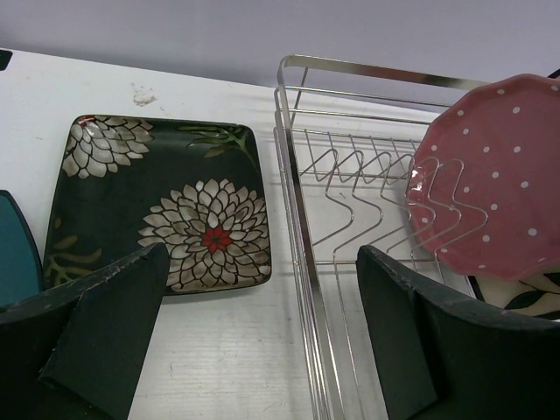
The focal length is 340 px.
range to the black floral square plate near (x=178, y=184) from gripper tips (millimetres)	235
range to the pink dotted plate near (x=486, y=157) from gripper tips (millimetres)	305
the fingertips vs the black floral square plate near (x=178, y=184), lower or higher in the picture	lower
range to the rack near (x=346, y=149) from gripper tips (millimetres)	334
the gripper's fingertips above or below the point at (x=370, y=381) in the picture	above
